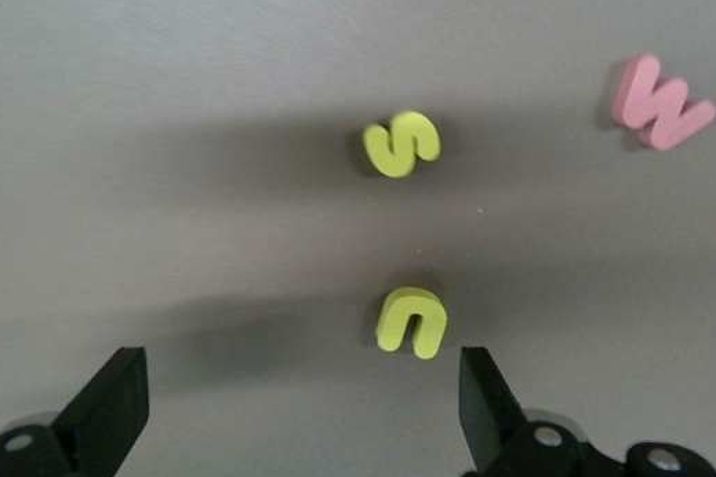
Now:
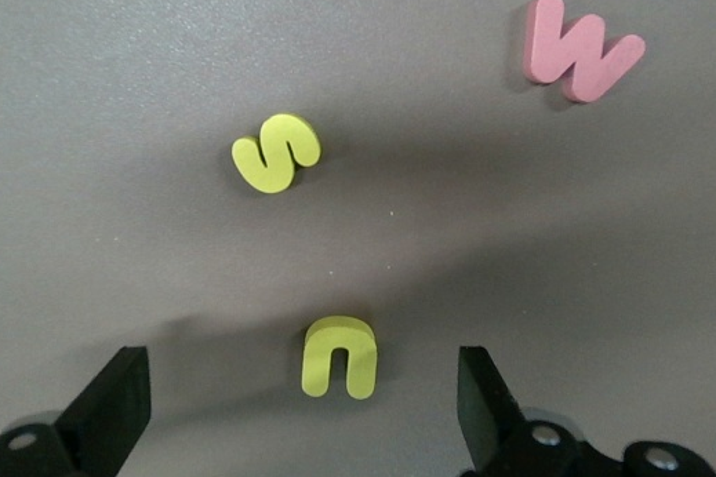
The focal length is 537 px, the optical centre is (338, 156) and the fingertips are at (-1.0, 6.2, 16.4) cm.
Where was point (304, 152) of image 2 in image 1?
[426, 148]
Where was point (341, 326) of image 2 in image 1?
[420, 296]
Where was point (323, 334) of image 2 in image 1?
[404, 300]
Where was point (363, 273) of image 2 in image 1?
[445, 256]
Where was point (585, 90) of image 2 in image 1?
[660, 140]
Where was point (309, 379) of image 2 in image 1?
[385, 336]
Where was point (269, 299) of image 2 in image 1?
[361, 264]
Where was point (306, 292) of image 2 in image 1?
[394, 263]
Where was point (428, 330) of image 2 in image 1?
[489, 312]
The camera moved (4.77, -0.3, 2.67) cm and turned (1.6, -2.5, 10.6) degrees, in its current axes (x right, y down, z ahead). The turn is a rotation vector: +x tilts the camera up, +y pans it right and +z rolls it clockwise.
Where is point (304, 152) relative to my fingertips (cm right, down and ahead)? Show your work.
In image 1: (426, 148)
Lens distortion: small
Corrected for the turn = (426, 148) rotated by (-1.6, 2.5, -10.6) degrees = (448, 145)
Disparity in x = 448 − 304 = 144 px
Pixels from centre = 448 − 338 = 110 px
Depth = (focal length × move right − pixels from centre × move ahead) / disparity = (537 × 4.77 − 110 × 2.67) / 144 = (2561.49 − 293.7) / 144 = 2267.79 / 144 = 15.7 cm
Right of the camera = (x − centre x) × depth / focal length = (304 − 338) × 15.7 / 537 = -1.0 cm
Down from the camera = (y − centre y) × depth / focal length = (152 − 156) × 15.7 / 537 = -0.1 cm
Offset = (right, down, depth) − fingertips = (-1.0, -0.1, 15.7) − (-1.0, 6.2, 16.4) = (0.0, -6.3, -0.7) cm
Between the fingers? no
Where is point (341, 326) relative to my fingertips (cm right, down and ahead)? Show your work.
In image 1: (420, 296)
Lens distortion: small
Corrected for the turn = (420, 296) rotated by (-1.6, 2.5, -10.6) degrees = (471, 293)
Disparity in x = 471 − 341 = 130 px
Pixels from centre = 471 − 338 = 133 px
Depth = (focal length × move right − pixels from centre × move ahead) / disparity = (537 × 4.77 − 133 × 2.67) / 130 = (2561.49 − 355.11) / 130 = 2206.38 / 130 = 17.0 cm
Right of the camera = (x − centre x) × depth / focal length = (341 − 338) × 17.0 / 537 = 0.1 cm
Down from the camera = (y − centre y) × depth / focal length = (326 − 156) × 17.0 / 537 = 5.4 cm
Offset = (right, down, depth) − fingertips = (0.1, 5.4, 17.0) − (-1.0, 6.2, 16.4) = (1.1, -0.8, 0.6) cm
Between the fingers? maybe
